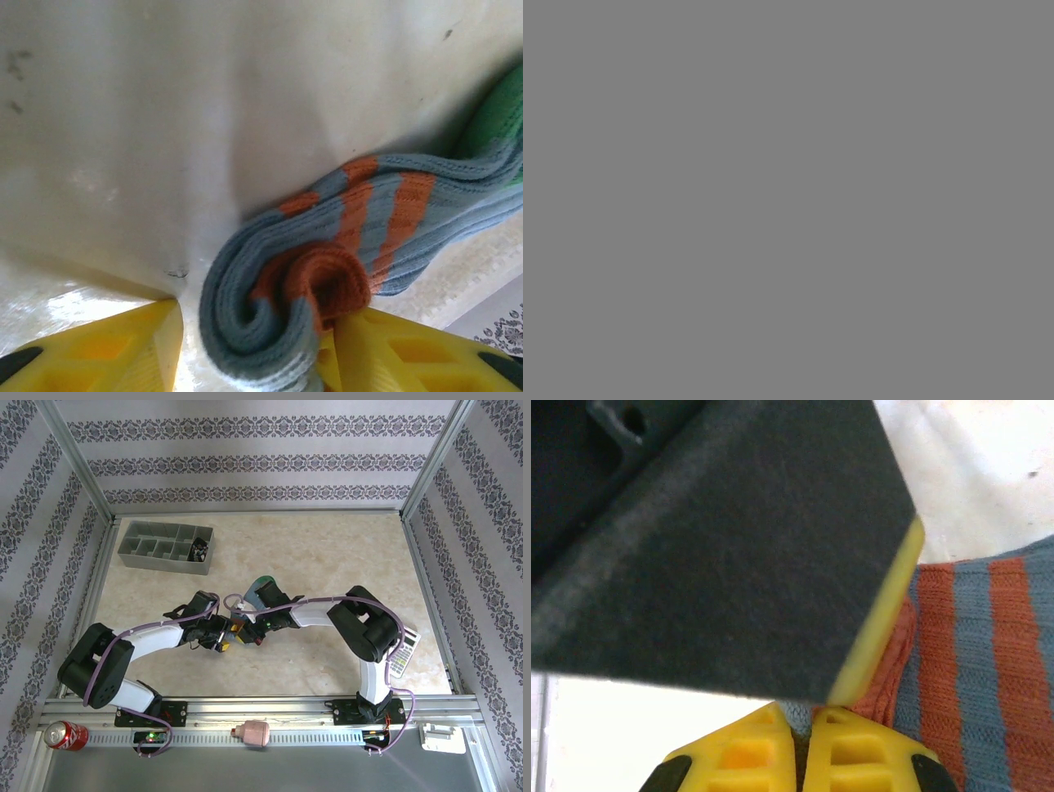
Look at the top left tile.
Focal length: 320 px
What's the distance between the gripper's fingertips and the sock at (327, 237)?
3.1 centimetres.
